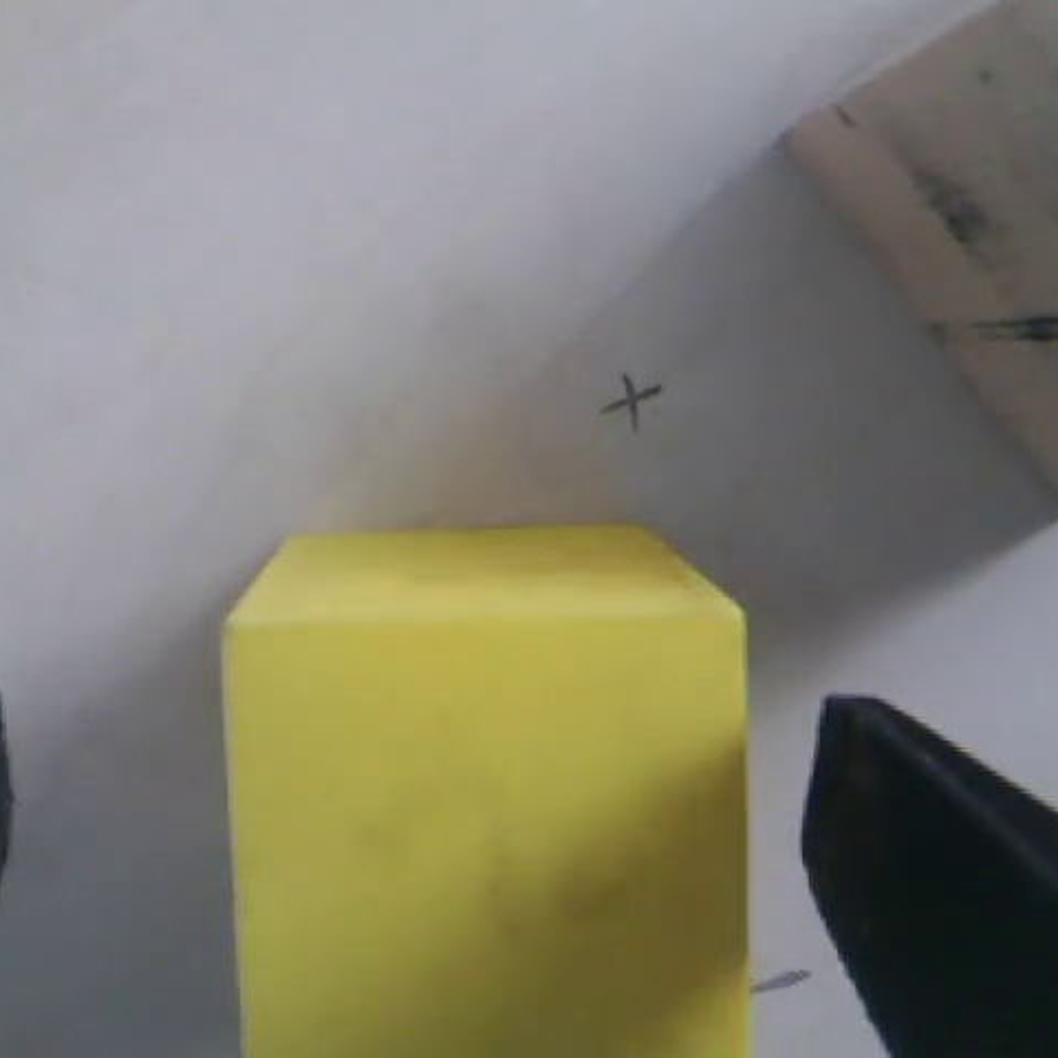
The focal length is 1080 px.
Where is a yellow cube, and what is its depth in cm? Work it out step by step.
Location: (490, 726)
Edge pixels: (233, 795), (744, 791)
Size in the image = √((744 − 233)² + (795 − 791)²) = 511 px
Physical size ≈ 5.8 cm
Distance = focal length × physical size ÷ size in the image = 1080 × 5.8 ÷ 511 = 12.3 cm
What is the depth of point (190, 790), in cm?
18.8
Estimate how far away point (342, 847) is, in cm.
12.6
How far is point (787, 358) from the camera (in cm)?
17.8
